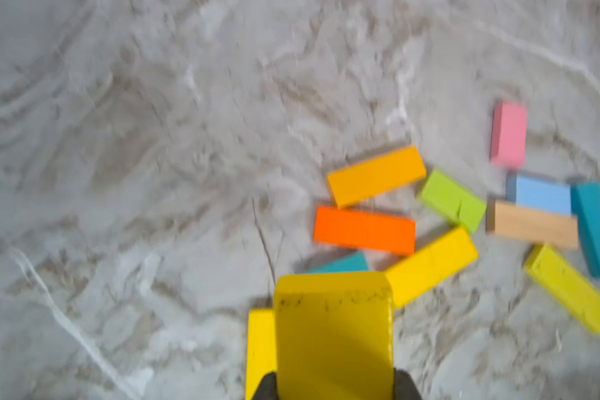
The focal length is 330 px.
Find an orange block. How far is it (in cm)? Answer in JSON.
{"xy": [341, 228], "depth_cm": 28.8}
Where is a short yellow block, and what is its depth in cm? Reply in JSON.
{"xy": [413, 275], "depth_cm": 28.9}
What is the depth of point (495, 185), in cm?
34.1
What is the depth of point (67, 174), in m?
0.272
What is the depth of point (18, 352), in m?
0.239
